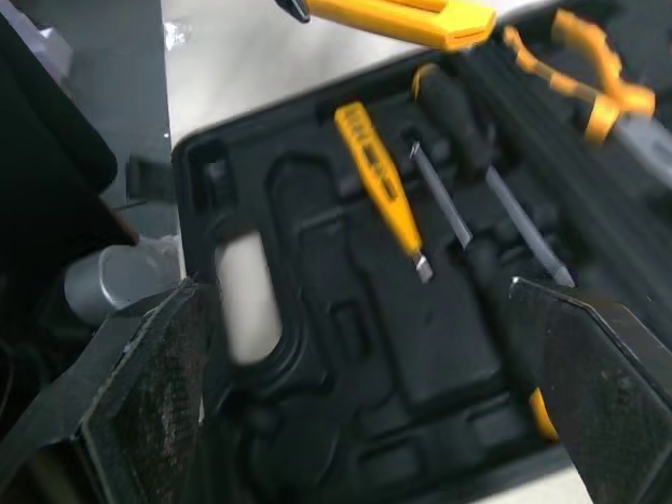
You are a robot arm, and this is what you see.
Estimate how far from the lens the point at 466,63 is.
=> The point at 466,63 sits about 24.4 cm away.
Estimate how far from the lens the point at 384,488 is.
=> The point at 384,488 sits about 15.8 cm away.
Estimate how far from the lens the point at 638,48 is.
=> The point at 638,48 sits about 22.6 cm away.
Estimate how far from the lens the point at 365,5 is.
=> The point at 365,5 sits about 16.9 cm away.
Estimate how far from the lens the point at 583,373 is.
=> The point at 583,373 sits about 7.3 cm away.
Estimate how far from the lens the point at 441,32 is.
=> The point at 441,32 sits about 14.2 cm away.
